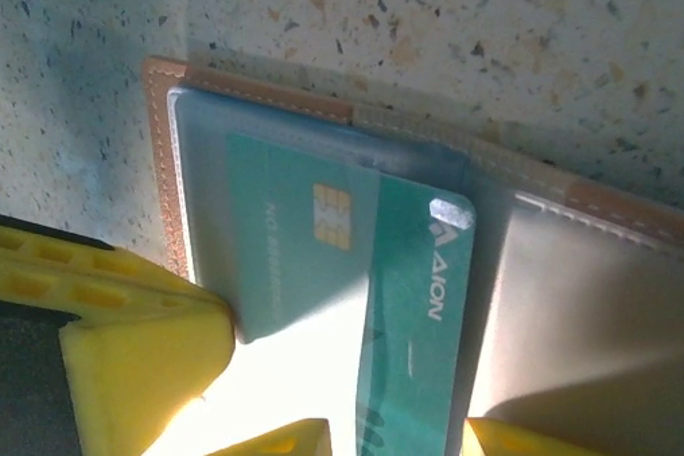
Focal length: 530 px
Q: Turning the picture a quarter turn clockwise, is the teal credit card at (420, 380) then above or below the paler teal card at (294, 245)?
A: Below
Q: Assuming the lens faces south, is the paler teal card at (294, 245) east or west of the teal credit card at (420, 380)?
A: East
